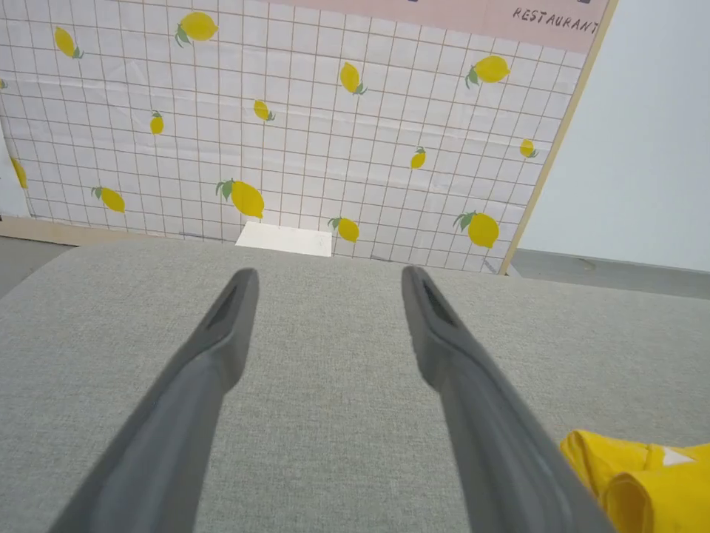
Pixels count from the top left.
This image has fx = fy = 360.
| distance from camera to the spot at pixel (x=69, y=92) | 718 mm |
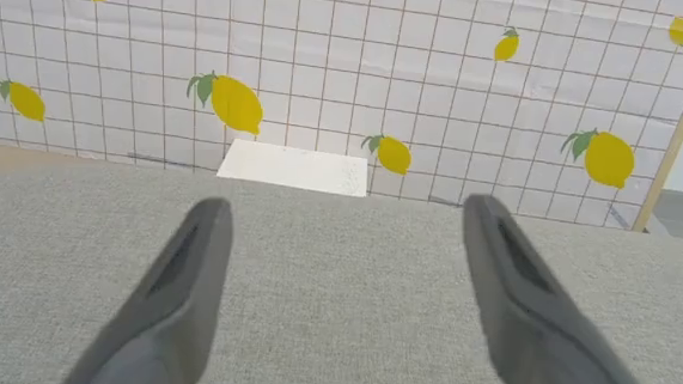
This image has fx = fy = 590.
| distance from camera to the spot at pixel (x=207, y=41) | 877 mm |
